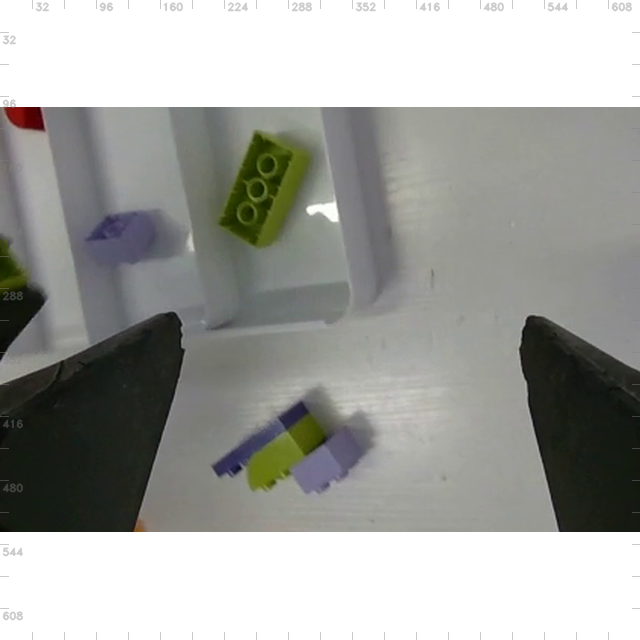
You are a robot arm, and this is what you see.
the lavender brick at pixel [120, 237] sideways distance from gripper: 16 cm to the left
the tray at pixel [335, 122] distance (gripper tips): 21 cm
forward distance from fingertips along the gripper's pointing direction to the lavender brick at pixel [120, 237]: 17 cm
